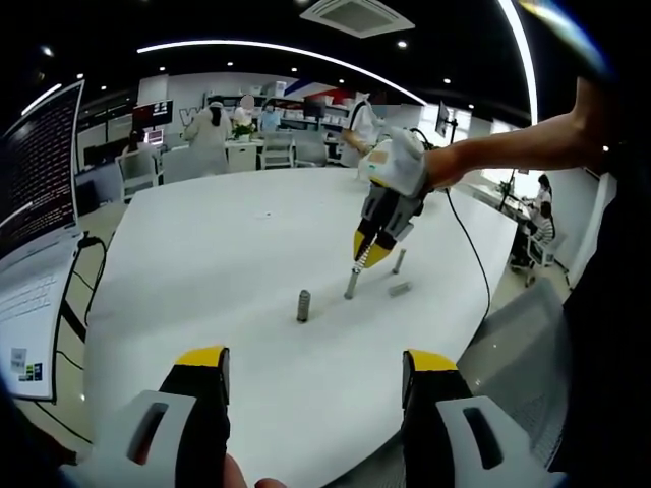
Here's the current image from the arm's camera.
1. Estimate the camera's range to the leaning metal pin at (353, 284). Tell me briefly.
1.1 ft, roughly.
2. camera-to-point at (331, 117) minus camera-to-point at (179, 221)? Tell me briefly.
14.3 ft more distance.
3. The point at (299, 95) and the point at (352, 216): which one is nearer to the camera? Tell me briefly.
Going with the point at (352, 216).
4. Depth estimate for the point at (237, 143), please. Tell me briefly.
The point at (237, 143) sits about 8.8 ft away.
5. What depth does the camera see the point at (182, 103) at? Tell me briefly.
About 11.5 ft from the camera.
